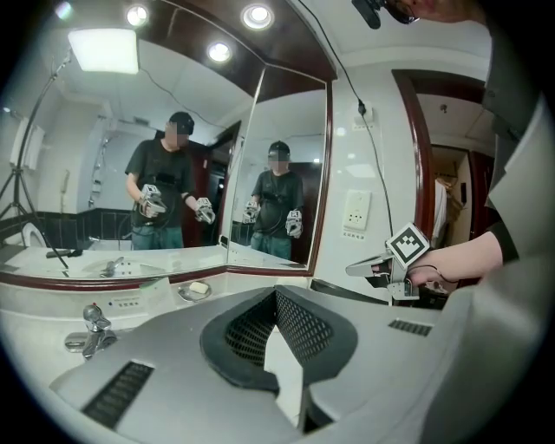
How far does the dish at (191, 294) lie from the point of view of this shot, in cm? No need to be exact. Digits only.
33
How far does pixel (198, 111) lie from the point of view of this shot, in cm? No need to be exact. Digits only.
108
How far does pixel (254, 284) lie from the point of view of this shot, in cm? No need to be exact. Digits only.
51
How far does pixel (349, 109) lie from the point of view of this shot, in cm? No need to be exact. Digits only.
46
How far does pixel (338, 214) lie from the point of view of this shot, in cm? No need to be exact. Digits only.
51
How far does pixel (297, 124) lie from the point of view of this shot, in cm? No need to be exact. Digits only.
74
Depth check: is pixel (376, 139) in front of pixel (218, 138) from the camera's point of view? True or false?
true
The dish at (191, 294) from pixel (349, 109), distance, in cm? No need to be exact. Digits only.
99
